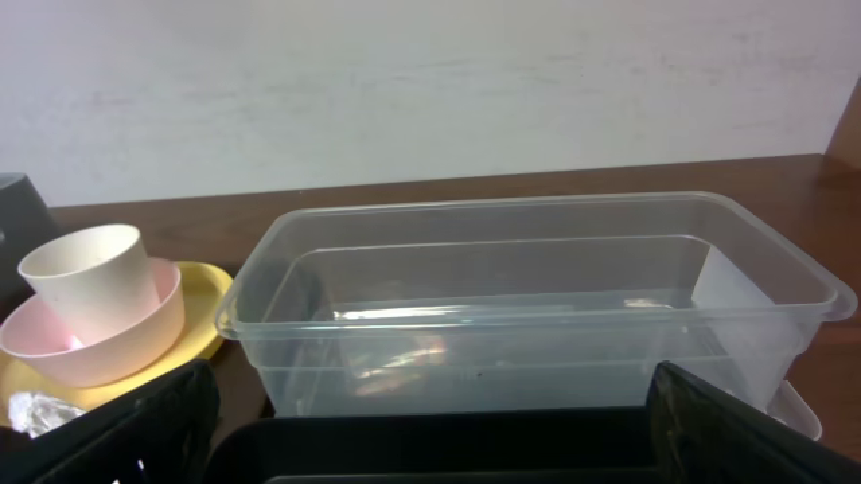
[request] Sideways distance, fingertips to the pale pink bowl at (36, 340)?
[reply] Left by 28 cm.
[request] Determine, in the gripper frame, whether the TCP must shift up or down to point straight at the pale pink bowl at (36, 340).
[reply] Down.
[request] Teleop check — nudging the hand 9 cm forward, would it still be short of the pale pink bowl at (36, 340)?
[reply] Yes.
